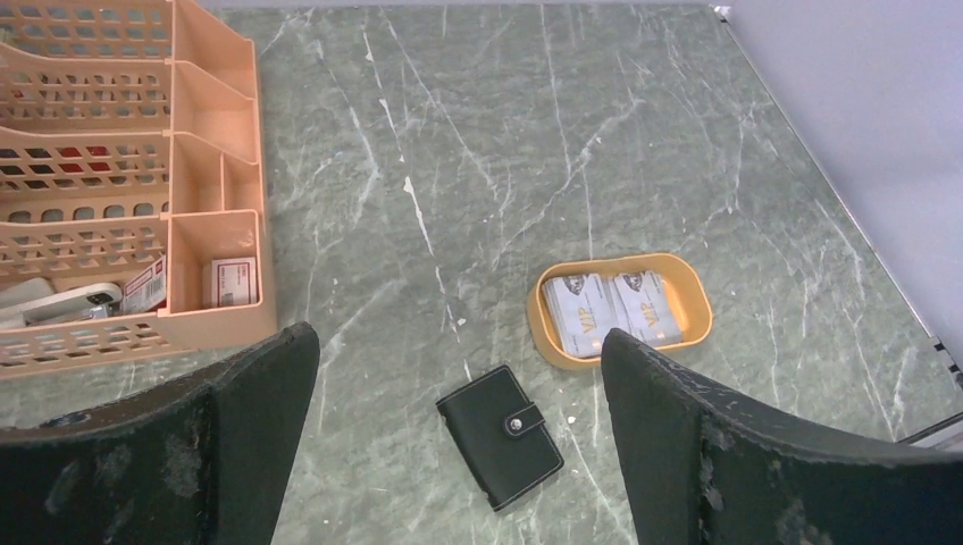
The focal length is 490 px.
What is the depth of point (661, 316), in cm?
53.1
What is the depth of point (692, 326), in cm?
52.5
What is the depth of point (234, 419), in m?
0.096
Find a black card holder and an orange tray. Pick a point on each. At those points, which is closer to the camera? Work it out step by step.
Black card holder: at (493, 419), depth: about 43.7 cm
Orange tray: at (691, 307), depth: about 53.1 cm
Depths: 43.7 < 53.1
Closer: black card holder
